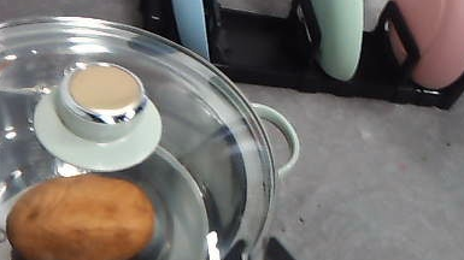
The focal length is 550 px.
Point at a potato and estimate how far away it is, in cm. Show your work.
Location: (88, 219)
Edge pixels: (7, 220), (153, 220)
Size in pixels = 153 - 7 = 146 px
Physical size: about 9.3 cm
Distance from the camera = focal length * physical size / size in pixels = 550 * 9.3 / 146 = 35.0 cm
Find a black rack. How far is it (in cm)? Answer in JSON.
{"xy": [257, 48], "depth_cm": 67.9}
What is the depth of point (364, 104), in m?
0.681
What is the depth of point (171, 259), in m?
0.419
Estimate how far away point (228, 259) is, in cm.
11.5
